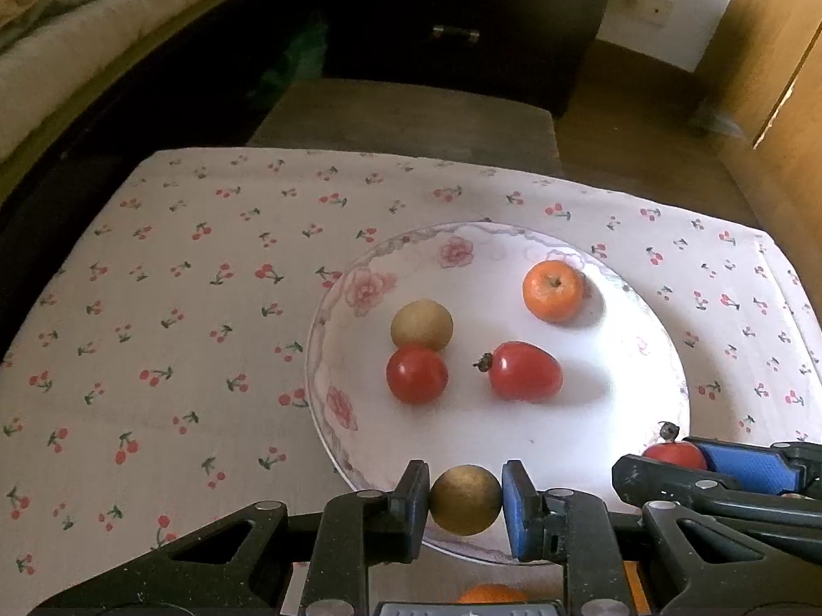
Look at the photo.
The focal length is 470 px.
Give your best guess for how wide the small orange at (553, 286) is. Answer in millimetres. roughly 34 mm
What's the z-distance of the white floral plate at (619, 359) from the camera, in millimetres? Approximately 252 mm.
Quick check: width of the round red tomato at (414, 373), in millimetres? Around 28 mm across.
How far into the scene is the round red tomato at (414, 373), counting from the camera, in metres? The depth is 0.207 m.
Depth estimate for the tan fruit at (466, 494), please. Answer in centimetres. Depth: 13.7 cm.
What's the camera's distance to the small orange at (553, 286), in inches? Looks like 9.7 in.
